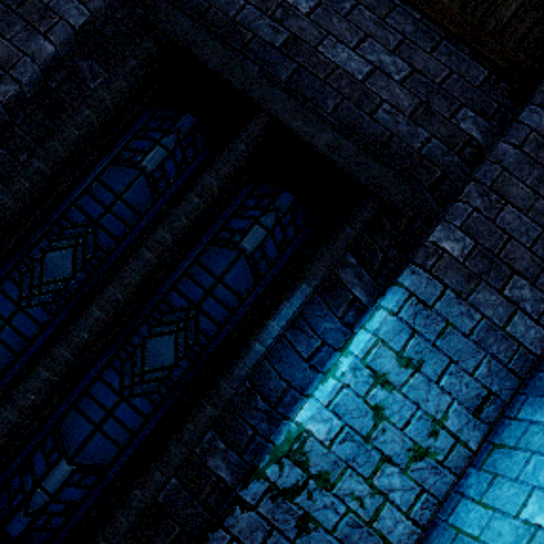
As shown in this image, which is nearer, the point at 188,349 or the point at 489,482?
the point at 489,482

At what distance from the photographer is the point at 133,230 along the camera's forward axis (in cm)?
451

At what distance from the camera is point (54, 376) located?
153 inches

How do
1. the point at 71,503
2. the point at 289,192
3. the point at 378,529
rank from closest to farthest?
1. the point at 378,529
2. the point at 71,503
3. the point at 289,192

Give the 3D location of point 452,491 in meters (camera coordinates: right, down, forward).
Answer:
(1.05, 1.32, 4.02)

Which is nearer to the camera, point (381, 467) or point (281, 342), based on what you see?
point (381, 467)

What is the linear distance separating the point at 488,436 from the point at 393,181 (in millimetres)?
1749

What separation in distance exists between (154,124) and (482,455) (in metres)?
3.27

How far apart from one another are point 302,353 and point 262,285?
0.66m

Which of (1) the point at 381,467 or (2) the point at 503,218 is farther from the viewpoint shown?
(2) the point at 503,218

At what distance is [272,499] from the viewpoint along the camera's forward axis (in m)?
3.78

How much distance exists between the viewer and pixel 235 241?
4646 mm

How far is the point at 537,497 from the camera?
11.4ft

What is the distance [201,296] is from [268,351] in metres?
0.73

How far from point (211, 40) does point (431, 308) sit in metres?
2.42

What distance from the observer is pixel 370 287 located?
4397 millimetres

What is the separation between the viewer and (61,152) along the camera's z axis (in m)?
4.13

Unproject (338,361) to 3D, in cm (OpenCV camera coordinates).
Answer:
(39, 55, 402)

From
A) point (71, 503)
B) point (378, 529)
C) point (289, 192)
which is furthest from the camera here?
point (289, 192)

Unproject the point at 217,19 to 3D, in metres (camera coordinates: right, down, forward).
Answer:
(-0.44, -1.95, 4.52)

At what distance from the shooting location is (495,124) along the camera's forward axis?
15.7 feet

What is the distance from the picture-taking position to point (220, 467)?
403 centimetres

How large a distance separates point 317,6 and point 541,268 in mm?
2492
